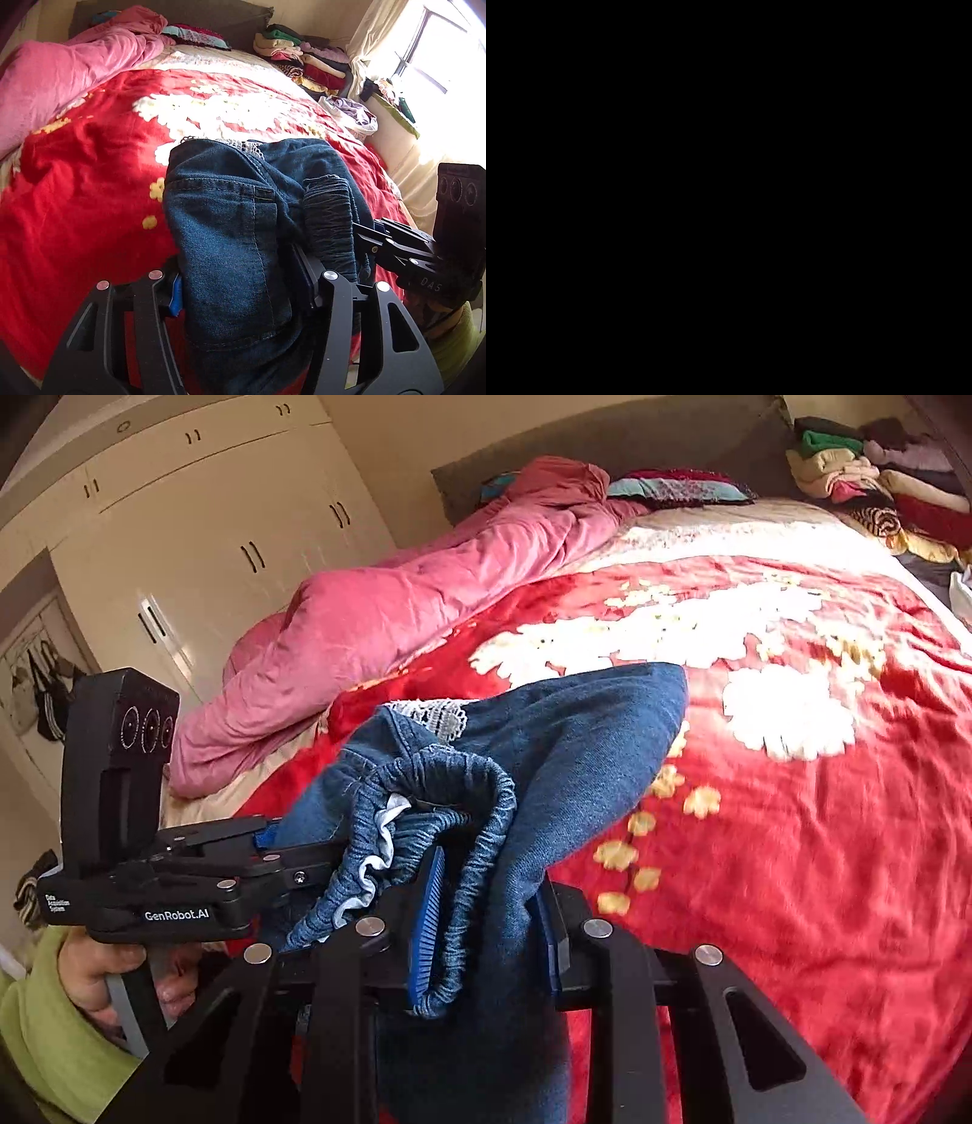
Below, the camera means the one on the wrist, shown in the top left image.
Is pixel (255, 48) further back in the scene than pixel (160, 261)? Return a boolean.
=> True
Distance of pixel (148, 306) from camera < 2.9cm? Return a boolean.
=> False
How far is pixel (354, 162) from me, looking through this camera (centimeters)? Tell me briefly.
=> The depth of pixel (354, 162) is 37.9cm.
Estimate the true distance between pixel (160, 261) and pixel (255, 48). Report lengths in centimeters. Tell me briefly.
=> As the crow flies, pixel (160, 261) to pixel (255, 48) is 202.6cm.
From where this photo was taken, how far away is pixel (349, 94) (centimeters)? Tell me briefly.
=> From the lens, pixel (349, 94) is about 148.0cm away.
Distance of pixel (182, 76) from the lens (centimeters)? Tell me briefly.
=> In camera coordinates, pixel (182, 76) has a depth of 47.1cm.
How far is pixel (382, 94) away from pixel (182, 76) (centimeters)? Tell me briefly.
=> distance from pixel (382, 94) to pixel (182, 76) is roughly 195.3cm
